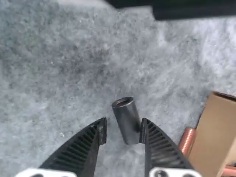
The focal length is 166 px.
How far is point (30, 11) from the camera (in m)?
0.109
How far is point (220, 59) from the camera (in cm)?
15.9
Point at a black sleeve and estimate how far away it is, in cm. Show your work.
Position in the image: (127, 129)
Edge pixels: (121, 98), (136, 143)
Size in pixels = √((136 - 121)² + (143 - 98)²) = 47 px
Physical size ≈ 3.6 cm
Depth = focal length × physical size / size in pixels = 166 × 3.6 / 47 = 12.7 cm
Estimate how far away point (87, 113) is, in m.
0.133
